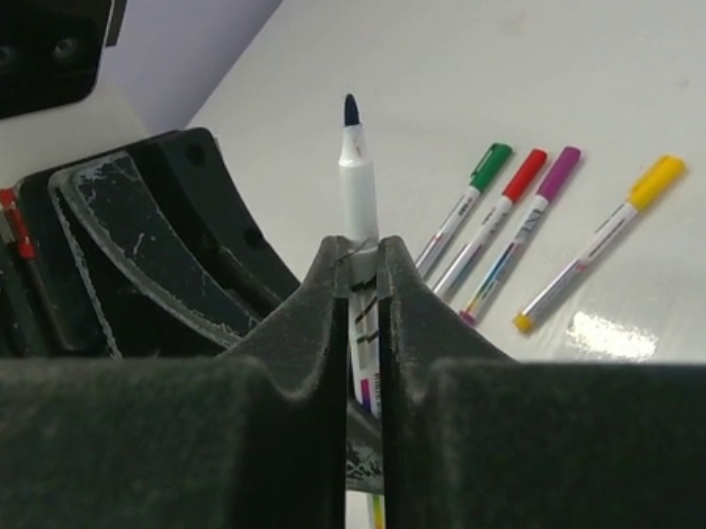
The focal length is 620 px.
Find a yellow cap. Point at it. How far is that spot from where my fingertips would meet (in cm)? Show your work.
Where the fingertips would meet: pixel (364, 251), depth ≈ 15.0 cm
Yellow cap: pixel (664, 173), depth ≈ 36.8 cm
Forward = object depth - fingertip depth = 36.8 - 15.0 = 21.8 cm
Right of the fingertips ≈ 17.8 cm
Down from the fingertips ≈ -2.3 cm
Total distance = sqrt(forward^2 + right^2 + down^2) = sqrt(21.8^2 + 17.8^2 + (-2.3)^2) = 28.2 cm
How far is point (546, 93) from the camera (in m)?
0.469
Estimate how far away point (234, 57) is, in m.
0.814
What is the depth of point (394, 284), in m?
0.109
